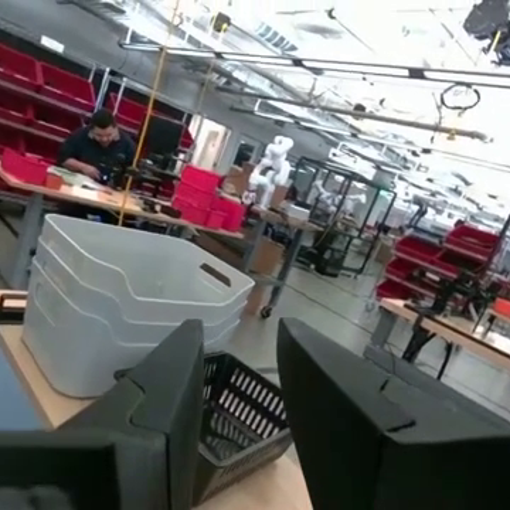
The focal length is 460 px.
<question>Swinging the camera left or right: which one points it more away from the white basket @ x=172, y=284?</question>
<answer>Right</answer>
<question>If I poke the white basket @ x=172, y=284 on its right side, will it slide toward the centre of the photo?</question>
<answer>No</answer>
